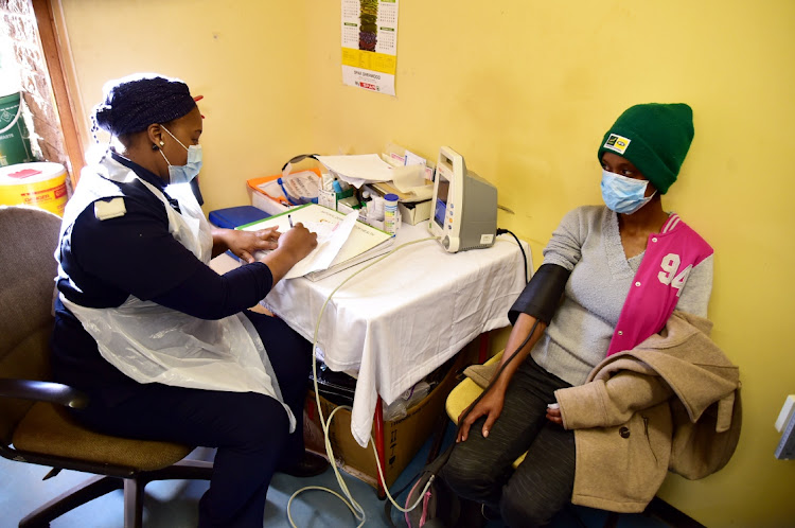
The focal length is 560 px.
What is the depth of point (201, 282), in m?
1.201
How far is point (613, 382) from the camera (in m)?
1.252
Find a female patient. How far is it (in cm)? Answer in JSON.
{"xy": [584, 317], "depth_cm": 142.8}
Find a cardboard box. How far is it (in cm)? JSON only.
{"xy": [393, 430], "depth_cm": 157.5}
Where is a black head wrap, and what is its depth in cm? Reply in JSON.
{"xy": [141, 103], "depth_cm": 119.2}
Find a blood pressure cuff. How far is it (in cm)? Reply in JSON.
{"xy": [541, 294], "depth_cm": 142.3}
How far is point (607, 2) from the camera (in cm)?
138.2
